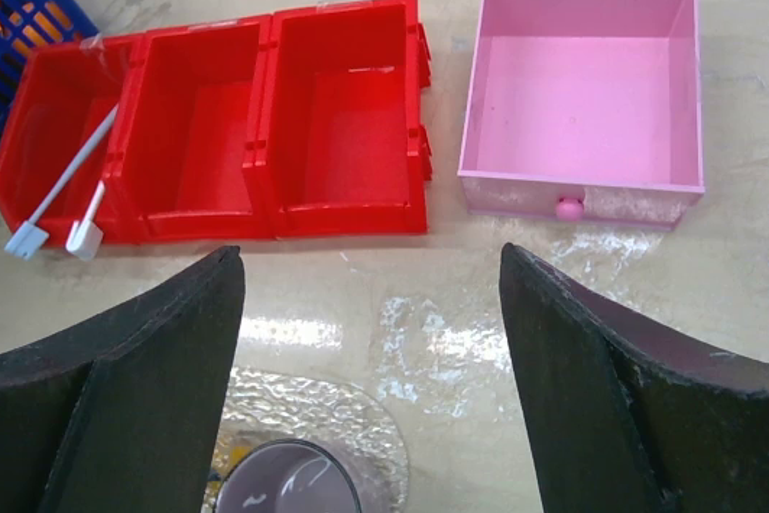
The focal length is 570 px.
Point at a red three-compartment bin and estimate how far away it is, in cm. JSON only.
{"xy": [268, 126], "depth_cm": 42.1}
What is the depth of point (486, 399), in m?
0.39
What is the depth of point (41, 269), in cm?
51.8
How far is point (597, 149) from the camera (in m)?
0.44
